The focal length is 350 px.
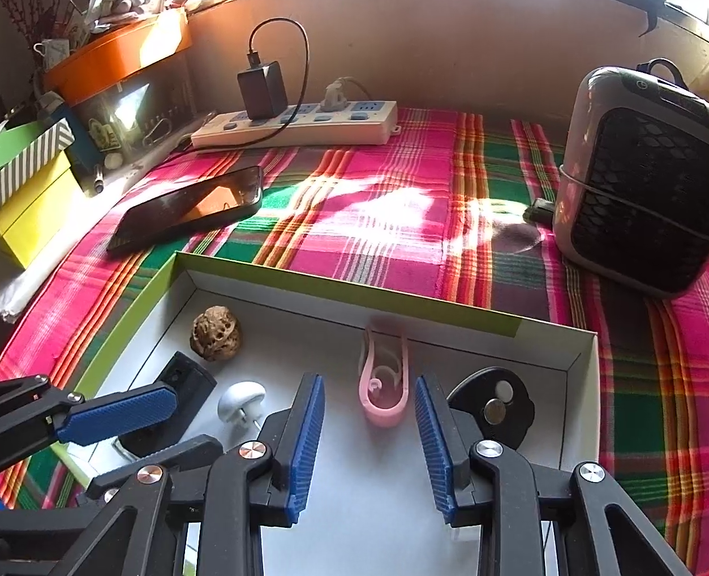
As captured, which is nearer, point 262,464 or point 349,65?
point 262,464

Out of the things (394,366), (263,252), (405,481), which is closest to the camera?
(405,481)

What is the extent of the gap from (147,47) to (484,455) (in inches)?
22.73

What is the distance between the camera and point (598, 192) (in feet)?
0.499

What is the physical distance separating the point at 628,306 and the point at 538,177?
15.3 cm

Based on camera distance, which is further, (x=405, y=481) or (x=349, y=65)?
(x=349, y=65)

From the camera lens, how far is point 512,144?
32.2 cm

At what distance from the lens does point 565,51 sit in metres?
0.295

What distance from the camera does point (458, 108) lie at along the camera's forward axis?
412mm

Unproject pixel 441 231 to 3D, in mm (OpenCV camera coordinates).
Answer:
(60, -40, 235)

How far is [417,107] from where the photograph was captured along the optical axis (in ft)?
1.397

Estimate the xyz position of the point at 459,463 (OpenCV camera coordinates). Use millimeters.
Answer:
(24, 41, 71)

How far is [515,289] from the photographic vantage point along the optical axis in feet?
0.638

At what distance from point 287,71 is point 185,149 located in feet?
0.634

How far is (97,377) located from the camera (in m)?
0.152

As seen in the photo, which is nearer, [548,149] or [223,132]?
[548,149]

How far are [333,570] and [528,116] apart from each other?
0.494 meters

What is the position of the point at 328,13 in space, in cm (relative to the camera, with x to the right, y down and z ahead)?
(-4.0, -37.9, 37.0)

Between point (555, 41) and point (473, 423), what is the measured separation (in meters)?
0.448

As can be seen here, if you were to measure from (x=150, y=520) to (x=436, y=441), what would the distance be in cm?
7.3

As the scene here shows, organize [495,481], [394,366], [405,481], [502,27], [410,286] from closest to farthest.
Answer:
[495,481], [405,481], [394,366], [410,286], [502,27]

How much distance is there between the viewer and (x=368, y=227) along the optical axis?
24.5 centimetres

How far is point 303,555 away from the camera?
0.114 meters
